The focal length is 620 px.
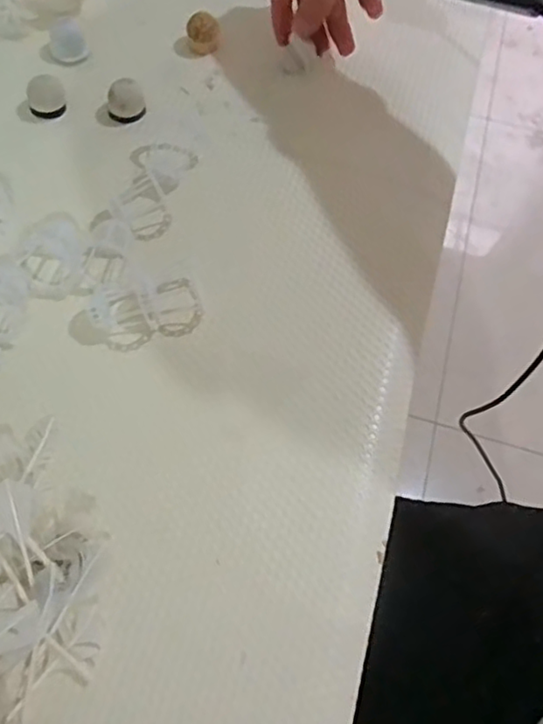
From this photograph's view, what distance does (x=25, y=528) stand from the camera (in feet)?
1.026

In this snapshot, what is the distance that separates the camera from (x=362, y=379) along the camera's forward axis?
382 mm

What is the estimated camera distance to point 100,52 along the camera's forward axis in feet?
1.541

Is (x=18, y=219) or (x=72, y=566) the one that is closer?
(x=72, y=566)

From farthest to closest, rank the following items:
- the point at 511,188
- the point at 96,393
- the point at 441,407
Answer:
the point at 511,188, the point at 441,407, the point at 96,393

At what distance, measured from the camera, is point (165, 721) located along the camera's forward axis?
296 millimetres

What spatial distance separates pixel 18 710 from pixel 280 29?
46.9 centimetres

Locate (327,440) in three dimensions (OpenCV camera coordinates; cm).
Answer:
(3.2, 4.5, 36.2)

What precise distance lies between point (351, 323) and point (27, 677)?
10.38 inches

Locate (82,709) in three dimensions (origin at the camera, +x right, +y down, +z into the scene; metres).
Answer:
(-0.090, 0.165, 0.292)

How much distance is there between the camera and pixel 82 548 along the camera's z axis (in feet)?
1.042

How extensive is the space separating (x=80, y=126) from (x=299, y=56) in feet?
0.564

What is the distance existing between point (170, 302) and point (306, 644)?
209mm

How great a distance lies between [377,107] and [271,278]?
17.4 centimetres

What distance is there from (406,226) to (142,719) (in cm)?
33.2

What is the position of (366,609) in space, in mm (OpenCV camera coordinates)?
(49, 128, 329)

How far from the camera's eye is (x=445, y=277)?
1.245 meters

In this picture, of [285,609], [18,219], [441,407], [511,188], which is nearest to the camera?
[285,609]

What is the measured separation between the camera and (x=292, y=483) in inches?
13.76

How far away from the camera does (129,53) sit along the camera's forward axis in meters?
0.473

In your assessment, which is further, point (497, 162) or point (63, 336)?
point (497, 162)

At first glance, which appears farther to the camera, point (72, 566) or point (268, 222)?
point (268, 222)

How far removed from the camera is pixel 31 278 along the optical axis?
0.381 m
